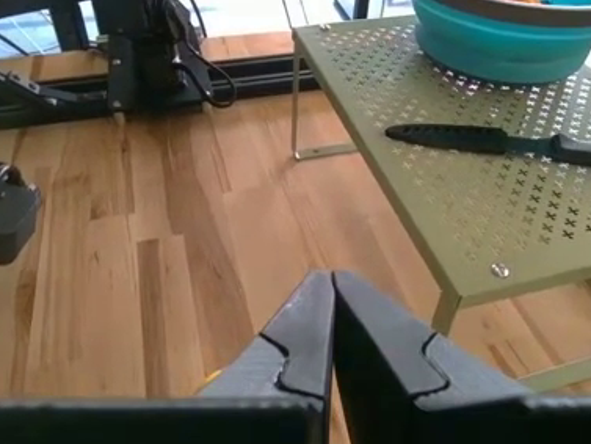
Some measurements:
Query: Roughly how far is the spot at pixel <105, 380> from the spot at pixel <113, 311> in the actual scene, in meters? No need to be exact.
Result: approx. 0.06 meters
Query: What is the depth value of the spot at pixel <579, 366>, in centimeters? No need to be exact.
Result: approx. 40 centimeters
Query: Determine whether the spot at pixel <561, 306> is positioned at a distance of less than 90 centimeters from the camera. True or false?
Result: true
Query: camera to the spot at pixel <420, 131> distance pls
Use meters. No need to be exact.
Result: approx. 0.35 meters
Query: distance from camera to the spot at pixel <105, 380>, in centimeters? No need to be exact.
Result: approx. 38 centimeters
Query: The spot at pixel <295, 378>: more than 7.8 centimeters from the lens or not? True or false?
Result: false
